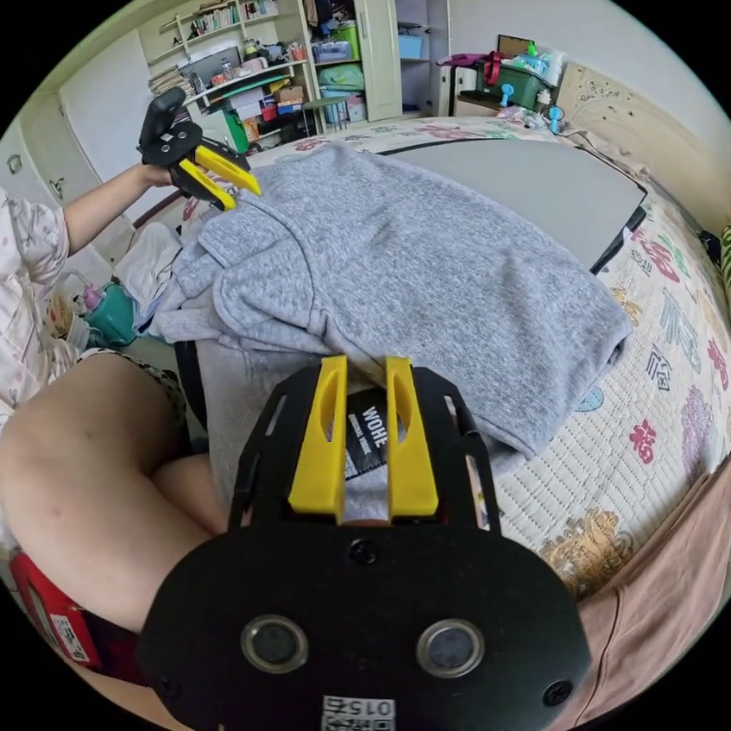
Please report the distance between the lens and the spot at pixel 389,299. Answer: Depth: 232 millimetres.
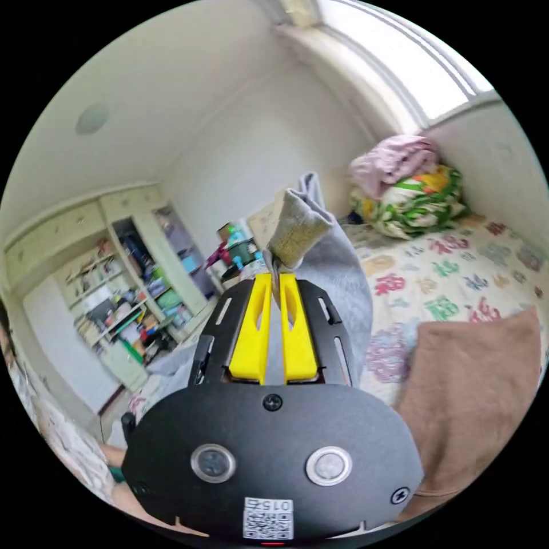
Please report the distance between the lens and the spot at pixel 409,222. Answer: Depth: 767 millimetres.
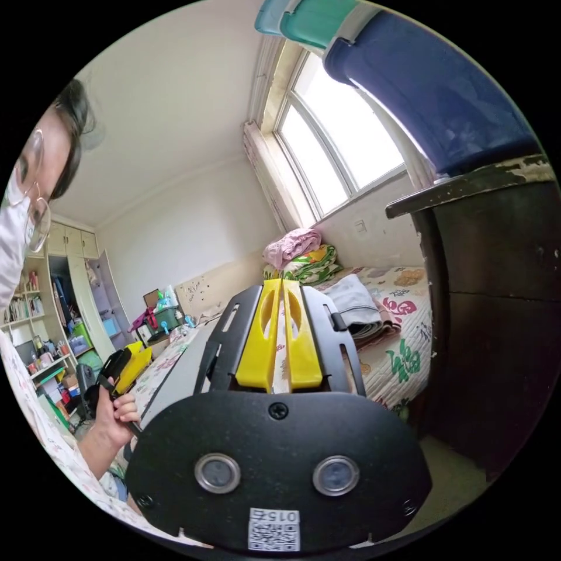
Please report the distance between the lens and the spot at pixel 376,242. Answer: Depth: 1239 millimetres.
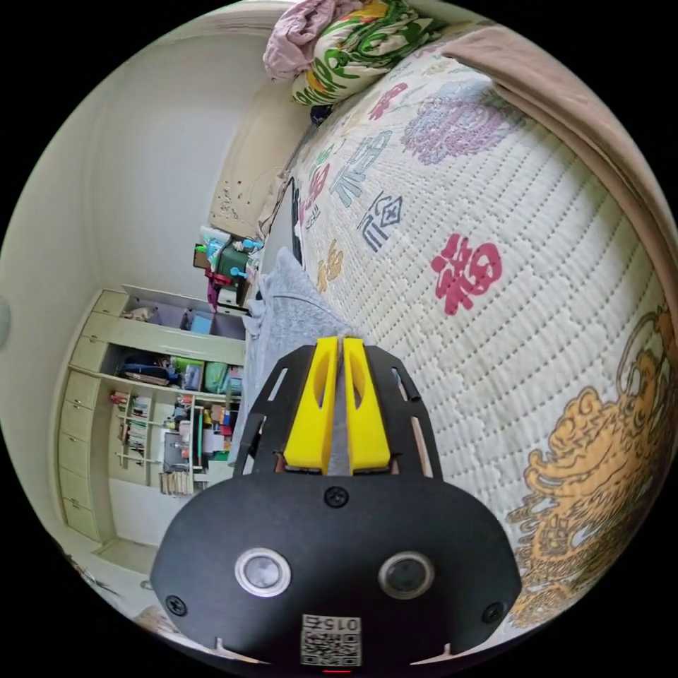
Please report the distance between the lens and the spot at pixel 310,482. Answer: Depth: 48 millimetres.
